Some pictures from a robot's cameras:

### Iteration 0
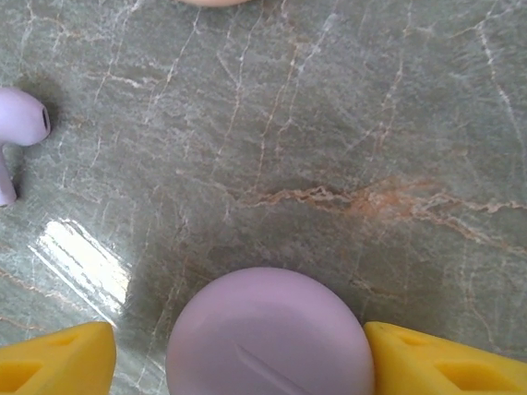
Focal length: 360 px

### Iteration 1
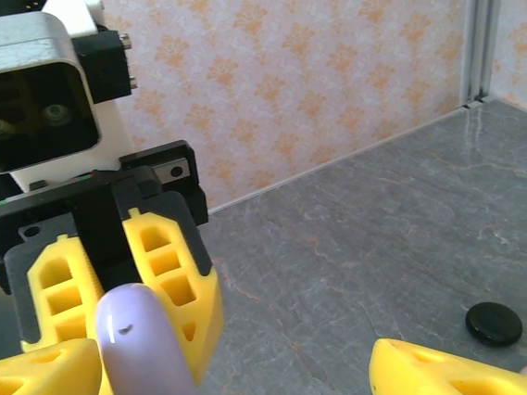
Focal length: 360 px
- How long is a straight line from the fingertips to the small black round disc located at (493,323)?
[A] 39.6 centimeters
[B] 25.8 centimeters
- [A] 39.6 centimeters
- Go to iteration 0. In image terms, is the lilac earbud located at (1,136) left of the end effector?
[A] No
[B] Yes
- [B] Yes
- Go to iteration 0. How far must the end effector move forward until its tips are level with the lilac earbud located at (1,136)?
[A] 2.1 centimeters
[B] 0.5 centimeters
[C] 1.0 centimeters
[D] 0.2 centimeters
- [A] 2.1 centimeters
